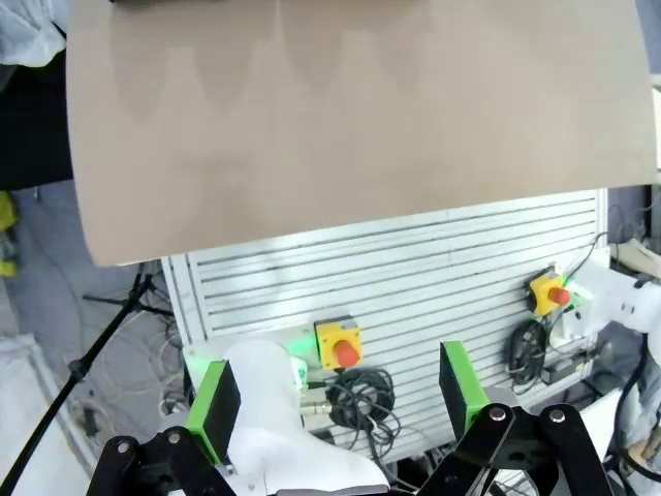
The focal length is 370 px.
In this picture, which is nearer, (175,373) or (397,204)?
(397,204)

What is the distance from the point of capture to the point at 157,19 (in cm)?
38.7

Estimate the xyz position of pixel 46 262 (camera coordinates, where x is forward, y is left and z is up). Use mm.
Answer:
(1187, 1153, -36)

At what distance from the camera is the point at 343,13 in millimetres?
446

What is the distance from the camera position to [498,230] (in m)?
0.741

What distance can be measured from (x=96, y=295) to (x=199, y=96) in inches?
47.03

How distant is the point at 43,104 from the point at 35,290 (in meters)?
0.838

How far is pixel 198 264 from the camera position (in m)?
0.612

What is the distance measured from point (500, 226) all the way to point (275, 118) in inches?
20.63

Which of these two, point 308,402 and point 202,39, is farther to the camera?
point 308,402

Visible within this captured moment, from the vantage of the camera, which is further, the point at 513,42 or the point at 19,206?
the point at 19,206

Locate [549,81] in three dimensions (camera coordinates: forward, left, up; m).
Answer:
(0.548, -0.387, 0.311)

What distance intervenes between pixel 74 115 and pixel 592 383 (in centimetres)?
266.3

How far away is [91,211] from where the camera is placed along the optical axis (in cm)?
42.3

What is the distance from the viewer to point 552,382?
845 millimetres

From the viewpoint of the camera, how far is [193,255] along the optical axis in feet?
1.989

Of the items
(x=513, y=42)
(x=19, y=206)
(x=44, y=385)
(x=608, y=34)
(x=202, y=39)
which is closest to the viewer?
(x=202, y=39)

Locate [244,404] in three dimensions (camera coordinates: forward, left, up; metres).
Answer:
(0.485, 0.127, -0.210)

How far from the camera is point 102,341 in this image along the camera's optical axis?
677 millimetres

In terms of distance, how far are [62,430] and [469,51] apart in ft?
6.653

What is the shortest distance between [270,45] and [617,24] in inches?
31.39

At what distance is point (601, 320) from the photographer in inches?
28.79

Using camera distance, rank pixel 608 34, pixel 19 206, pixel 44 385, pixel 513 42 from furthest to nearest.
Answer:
1. pixel 44 385
2. pixel 19 206
3. pixel 608 34
4. pixel 513 42
